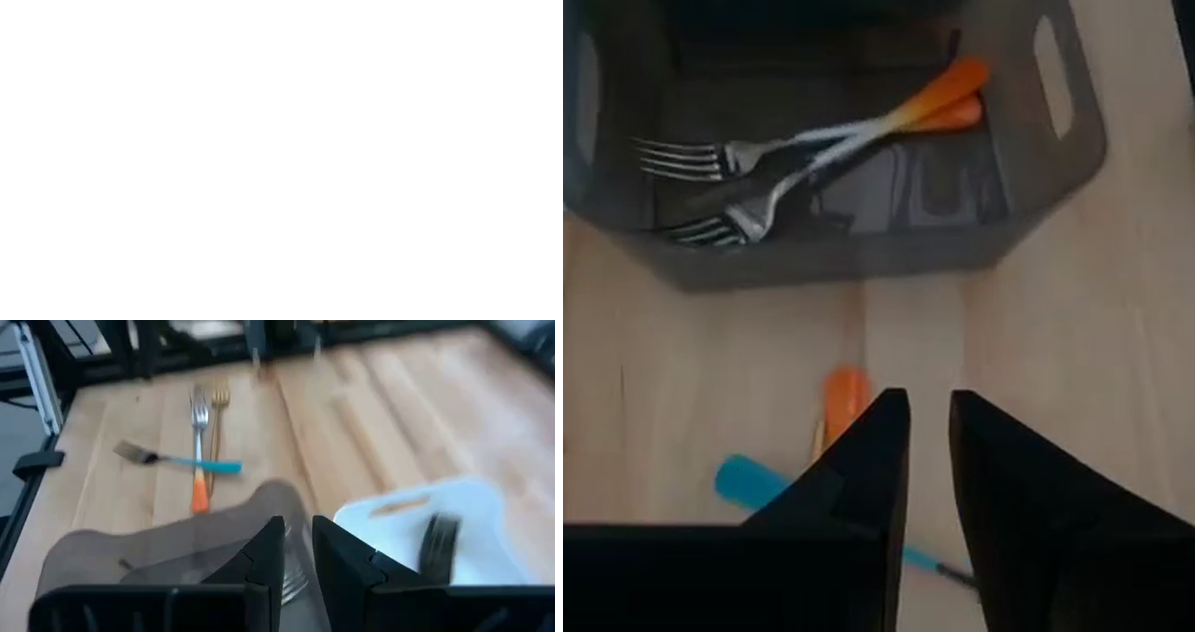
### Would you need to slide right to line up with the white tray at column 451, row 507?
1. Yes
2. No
1

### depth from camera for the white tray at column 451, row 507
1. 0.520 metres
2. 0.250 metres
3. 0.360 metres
2

